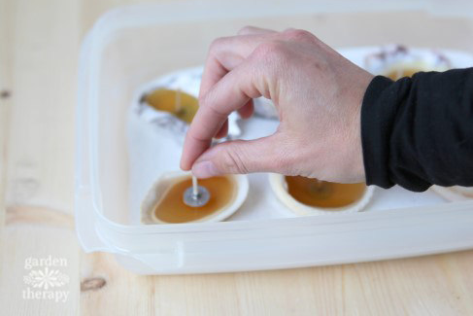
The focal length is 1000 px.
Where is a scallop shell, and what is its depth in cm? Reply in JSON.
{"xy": [169, 119], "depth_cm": 66.6}
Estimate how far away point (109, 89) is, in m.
0.663
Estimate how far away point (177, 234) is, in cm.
55.3
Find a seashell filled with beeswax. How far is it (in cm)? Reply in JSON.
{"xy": [184, 213], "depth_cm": 61.0}
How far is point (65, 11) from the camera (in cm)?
71.8
